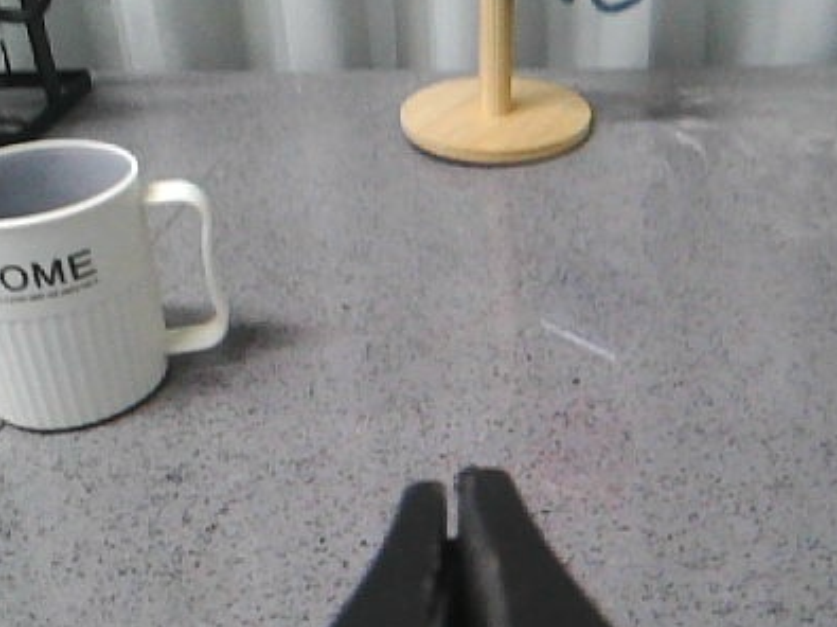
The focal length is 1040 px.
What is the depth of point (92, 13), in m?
0.844
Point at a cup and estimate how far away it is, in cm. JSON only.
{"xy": [37, 223], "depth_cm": 38.0}
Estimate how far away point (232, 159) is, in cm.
67.5
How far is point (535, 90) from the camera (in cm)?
72.3
